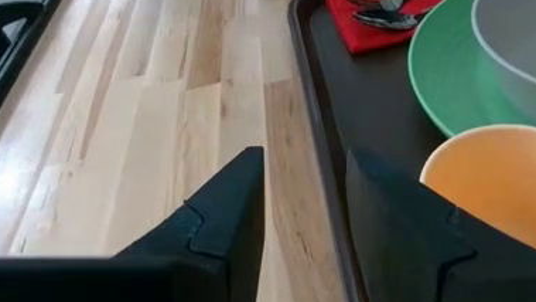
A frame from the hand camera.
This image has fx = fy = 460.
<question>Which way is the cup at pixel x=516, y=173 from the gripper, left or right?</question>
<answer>right</answer>
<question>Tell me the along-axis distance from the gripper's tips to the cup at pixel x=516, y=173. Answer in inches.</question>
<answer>4.6 in</answer>
